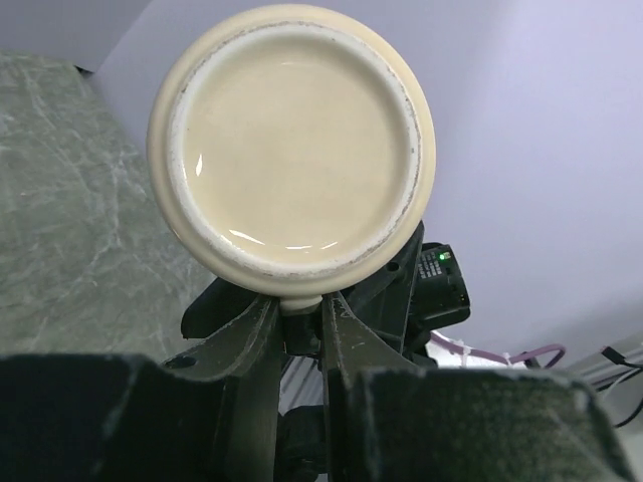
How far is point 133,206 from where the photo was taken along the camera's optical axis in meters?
0.681

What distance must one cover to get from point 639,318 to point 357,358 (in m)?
0.838

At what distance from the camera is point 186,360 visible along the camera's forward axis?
0.075 meters

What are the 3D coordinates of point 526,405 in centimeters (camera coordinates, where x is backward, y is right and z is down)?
(-3.2, 1.7, 1.3)

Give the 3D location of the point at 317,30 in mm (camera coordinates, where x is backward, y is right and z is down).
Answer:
(-94, -1, -51)

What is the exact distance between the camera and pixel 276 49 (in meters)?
0.096

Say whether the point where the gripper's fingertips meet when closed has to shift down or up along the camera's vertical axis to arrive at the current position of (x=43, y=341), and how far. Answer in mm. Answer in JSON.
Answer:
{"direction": "down", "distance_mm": 96}

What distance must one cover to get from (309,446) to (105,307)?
32.9cm

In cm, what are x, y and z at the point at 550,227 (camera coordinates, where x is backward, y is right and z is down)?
(-68.0, 40.1, -2.8)

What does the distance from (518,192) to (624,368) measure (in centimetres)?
34.1

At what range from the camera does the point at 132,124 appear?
819 millimetres

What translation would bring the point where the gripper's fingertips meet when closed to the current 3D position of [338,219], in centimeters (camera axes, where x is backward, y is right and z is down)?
(4.4, 1.1, -2.4)

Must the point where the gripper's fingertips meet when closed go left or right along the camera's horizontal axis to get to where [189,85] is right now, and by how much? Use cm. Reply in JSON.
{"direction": "left", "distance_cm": 2.5}

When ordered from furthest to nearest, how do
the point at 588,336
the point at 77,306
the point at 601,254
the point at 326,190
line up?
the point at 588,336 > the point at 601,254 > the point at 77,306 > the point at 326,190

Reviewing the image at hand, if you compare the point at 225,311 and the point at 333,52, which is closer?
the point at 333,52

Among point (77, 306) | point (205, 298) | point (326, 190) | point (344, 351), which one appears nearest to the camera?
point (344, 351)

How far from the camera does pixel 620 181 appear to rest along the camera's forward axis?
24.96 inches

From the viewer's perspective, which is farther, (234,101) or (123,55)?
(123,55)

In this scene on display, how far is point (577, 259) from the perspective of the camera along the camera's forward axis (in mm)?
685

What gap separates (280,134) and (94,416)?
0.269ft

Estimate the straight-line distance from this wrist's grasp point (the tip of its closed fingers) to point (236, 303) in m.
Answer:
0.072

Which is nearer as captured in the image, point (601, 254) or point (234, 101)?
point (234, 101)

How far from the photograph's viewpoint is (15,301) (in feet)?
1.470

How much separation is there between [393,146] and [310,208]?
0.028 meters

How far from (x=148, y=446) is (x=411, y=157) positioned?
0.090m

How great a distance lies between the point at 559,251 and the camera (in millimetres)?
688

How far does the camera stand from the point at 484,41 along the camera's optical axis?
2.033ft
